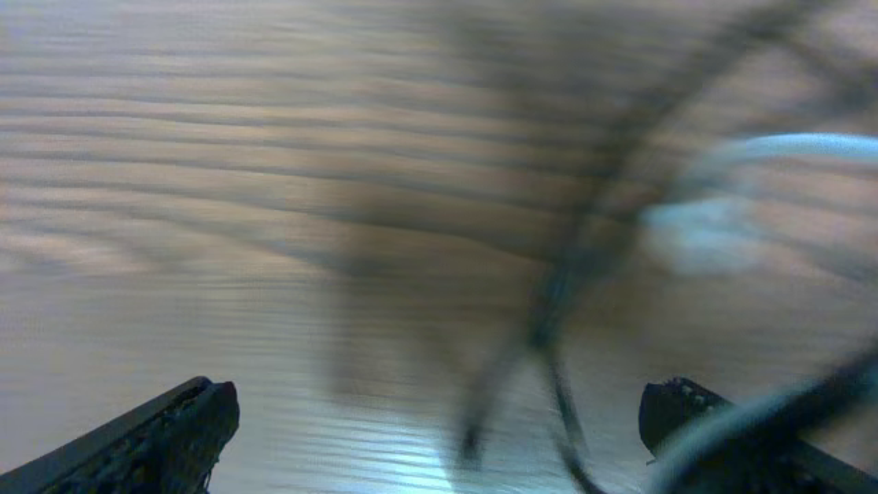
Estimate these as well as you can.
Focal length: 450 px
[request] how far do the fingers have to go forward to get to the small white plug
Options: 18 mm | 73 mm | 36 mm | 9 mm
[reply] 73 mm
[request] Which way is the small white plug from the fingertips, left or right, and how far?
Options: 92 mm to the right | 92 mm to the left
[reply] 92 mm to the right
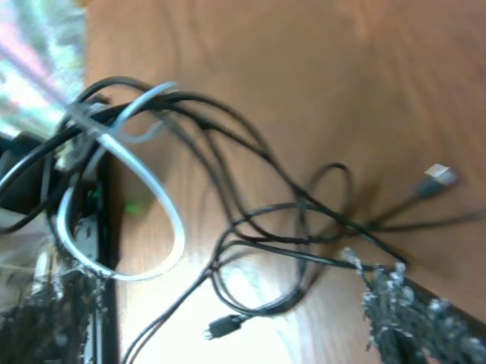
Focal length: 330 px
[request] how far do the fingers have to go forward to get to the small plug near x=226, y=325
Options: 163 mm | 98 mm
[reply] 163 mm
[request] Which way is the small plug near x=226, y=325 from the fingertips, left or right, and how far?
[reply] 3 mm to the right
